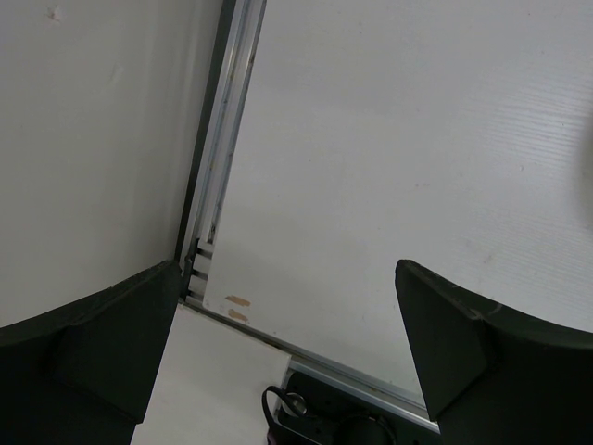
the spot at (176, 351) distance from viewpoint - 18.3in.
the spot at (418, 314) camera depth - 4.8in.
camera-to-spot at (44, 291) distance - 12.8in.
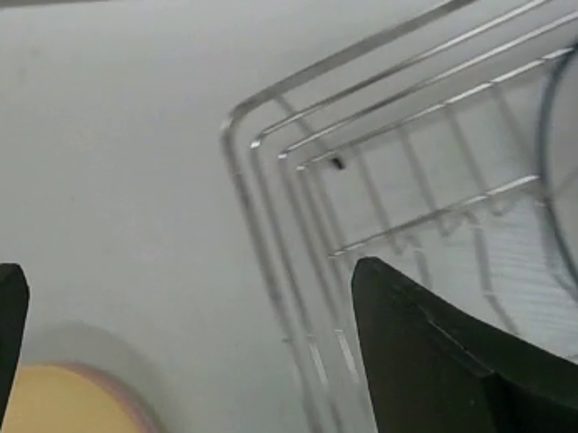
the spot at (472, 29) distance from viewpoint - 17.2in.
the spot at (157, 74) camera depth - 20.4in.
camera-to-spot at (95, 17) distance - 21.6in.
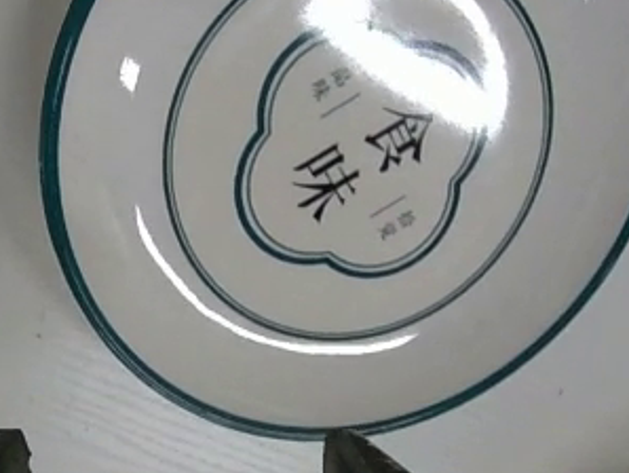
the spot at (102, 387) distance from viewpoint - 10.2in.
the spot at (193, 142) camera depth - 9.3in.
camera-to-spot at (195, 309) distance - 9.9in.
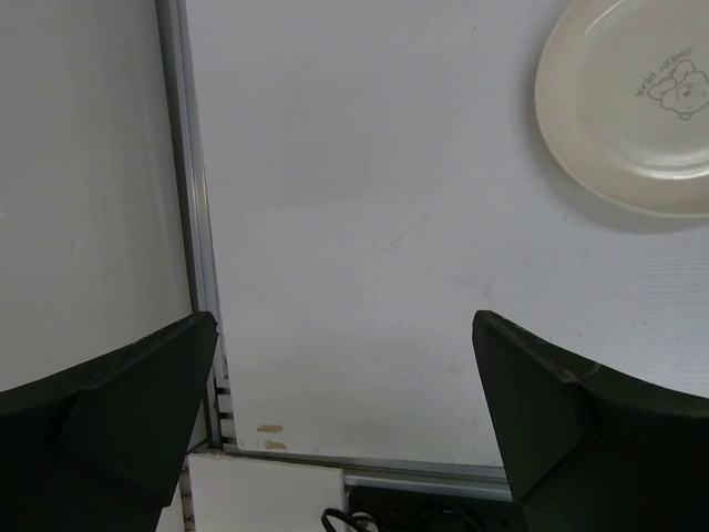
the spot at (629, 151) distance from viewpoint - 12.8in.
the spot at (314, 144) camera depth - 16.5in.
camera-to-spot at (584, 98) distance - 13.1in.
